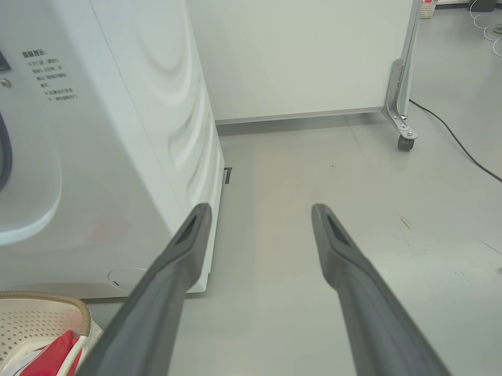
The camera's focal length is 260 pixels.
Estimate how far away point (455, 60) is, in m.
1.258
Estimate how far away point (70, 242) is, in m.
0.359
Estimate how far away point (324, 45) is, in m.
0.722
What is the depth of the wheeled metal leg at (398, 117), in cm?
81.3
